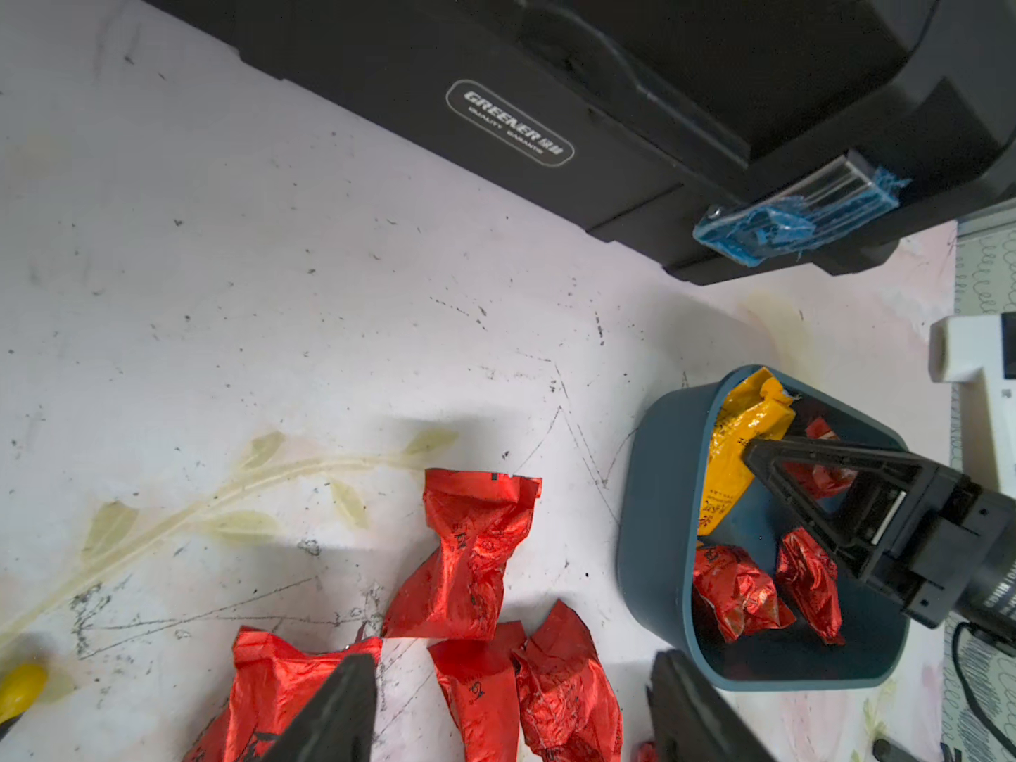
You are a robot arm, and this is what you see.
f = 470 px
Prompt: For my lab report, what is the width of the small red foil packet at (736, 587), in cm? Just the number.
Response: 4.3

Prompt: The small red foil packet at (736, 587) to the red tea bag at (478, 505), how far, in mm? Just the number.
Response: 186

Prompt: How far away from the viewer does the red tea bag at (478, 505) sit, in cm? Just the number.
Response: 20.8

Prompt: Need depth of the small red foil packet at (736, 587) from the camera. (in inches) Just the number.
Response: 11.5

